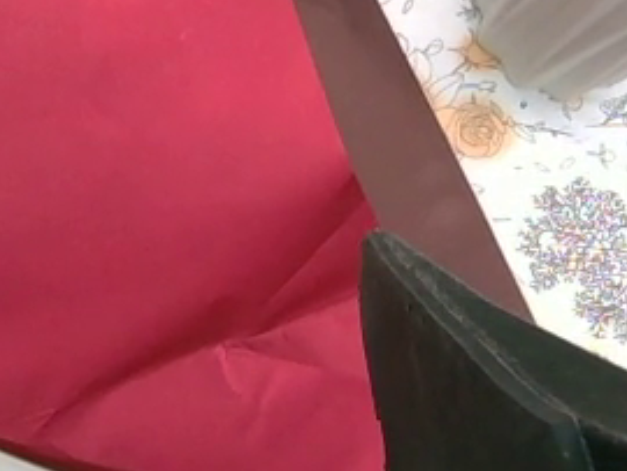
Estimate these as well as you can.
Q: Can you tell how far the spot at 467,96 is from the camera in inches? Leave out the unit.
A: 17.5
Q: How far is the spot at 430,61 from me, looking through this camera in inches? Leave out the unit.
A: 17.5
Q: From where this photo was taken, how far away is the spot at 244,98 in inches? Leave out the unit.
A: 16.4
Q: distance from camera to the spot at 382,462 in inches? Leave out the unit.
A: 14.3
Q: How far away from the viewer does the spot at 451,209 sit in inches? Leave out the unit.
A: 17.1
